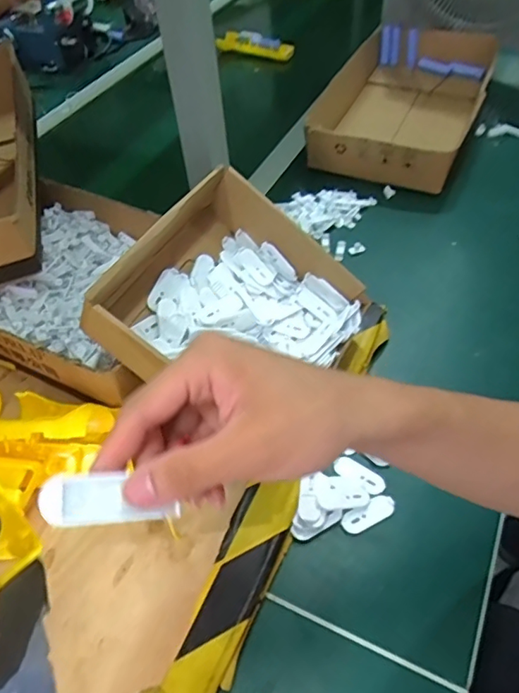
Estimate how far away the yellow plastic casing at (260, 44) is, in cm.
115.7
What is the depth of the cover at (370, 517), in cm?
47.2
